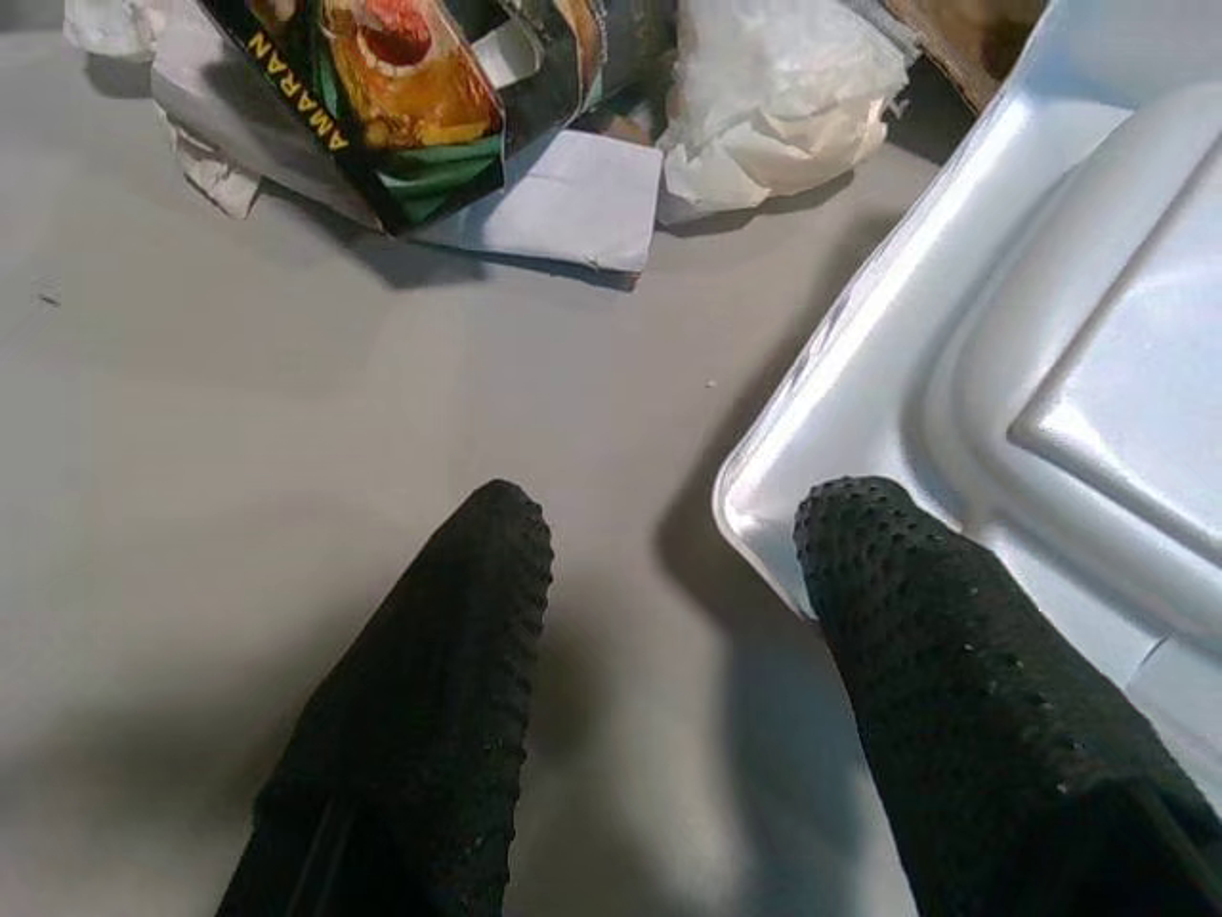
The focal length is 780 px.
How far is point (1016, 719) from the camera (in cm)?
6.1
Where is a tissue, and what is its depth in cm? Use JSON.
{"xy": [787, 85], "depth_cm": 15.8}
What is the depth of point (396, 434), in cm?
14.3
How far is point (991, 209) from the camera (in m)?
0.140
